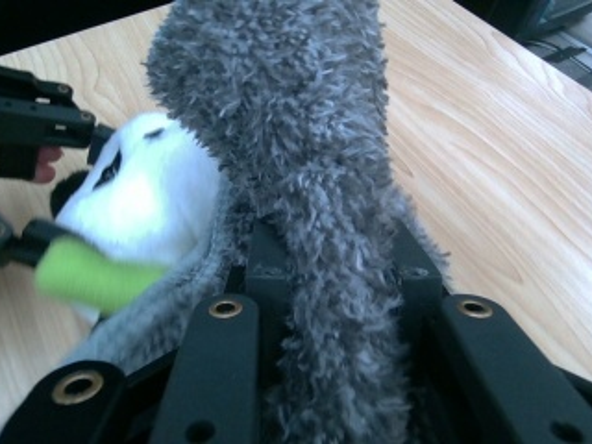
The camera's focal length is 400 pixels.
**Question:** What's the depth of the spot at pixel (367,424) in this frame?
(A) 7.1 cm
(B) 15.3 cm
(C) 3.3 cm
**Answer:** A

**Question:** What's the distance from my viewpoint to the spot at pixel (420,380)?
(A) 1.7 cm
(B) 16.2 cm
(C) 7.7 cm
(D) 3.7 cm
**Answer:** C

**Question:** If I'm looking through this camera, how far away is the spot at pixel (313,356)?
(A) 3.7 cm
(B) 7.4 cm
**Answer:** B

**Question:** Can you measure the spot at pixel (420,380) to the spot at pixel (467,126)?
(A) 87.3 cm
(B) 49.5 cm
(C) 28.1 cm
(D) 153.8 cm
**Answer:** C

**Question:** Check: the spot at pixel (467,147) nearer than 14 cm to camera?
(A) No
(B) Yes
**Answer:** A

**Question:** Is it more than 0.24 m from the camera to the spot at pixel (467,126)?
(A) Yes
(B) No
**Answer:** A

